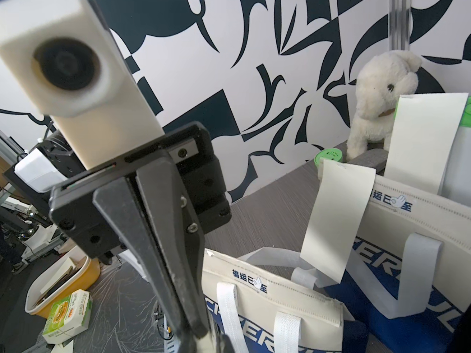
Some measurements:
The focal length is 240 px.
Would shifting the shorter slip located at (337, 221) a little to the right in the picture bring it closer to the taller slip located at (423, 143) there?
yes

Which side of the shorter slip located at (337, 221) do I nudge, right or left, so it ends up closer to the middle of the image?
right

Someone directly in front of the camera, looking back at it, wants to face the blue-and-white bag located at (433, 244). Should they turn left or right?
left

